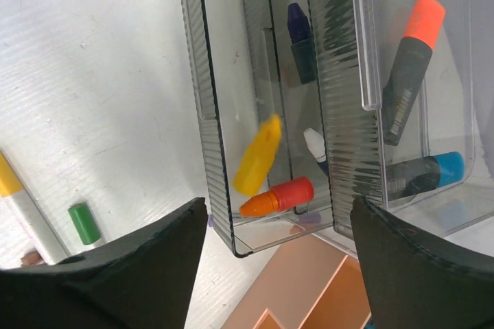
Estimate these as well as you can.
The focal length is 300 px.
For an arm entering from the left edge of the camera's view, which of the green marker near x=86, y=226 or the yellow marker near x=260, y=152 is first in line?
the green marker
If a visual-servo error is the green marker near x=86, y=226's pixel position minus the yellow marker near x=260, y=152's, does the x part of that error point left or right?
left
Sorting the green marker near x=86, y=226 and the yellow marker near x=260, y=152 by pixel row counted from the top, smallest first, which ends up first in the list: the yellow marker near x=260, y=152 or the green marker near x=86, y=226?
the yellow marker
